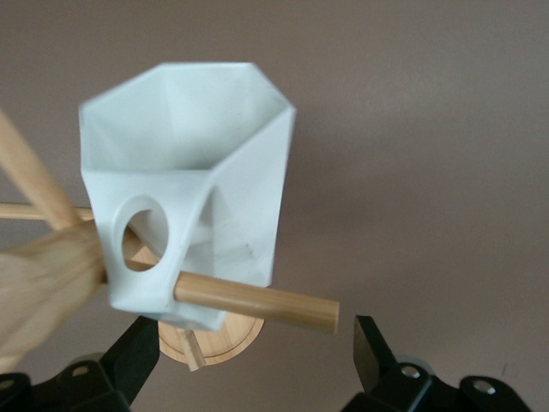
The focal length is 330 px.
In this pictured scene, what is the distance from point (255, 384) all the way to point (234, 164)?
0.360 meters

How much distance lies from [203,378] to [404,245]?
0.289 metres

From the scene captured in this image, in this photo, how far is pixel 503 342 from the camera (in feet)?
1.491

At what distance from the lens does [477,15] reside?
39.9cm

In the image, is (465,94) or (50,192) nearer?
(50,192)

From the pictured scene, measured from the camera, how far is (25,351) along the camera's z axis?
0.081 meters

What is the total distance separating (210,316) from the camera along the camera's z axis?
12.4 centimetres

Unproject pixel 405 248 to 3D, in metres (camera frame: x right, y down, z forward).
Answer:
(0.160, 0.048, 0.414)

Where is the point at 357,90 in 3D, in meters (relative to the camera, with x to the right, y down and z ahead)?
(0.092, -0.138, 0.383)

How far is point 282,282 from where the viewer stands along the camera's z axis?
39.1cm

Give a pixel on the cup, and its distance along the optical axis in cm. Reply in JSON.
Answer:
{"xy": [193, 164], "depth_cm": 19.7}

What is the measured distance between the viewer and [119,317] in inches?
14.26

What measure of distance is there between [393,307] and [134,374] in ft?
1.186

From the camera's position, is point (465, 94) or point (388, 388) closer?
point (388, 388)

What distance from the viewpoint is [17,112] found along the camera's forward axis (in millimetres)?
324

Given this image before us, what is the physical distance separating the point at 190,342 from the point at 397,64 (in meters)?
0.368

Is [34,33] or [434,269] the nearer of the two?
[34,33]

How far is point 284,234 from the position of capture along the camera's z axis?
0.386 metres

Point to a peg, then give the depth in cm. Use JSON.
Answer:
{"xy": [257, 300], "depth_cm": 10.0}
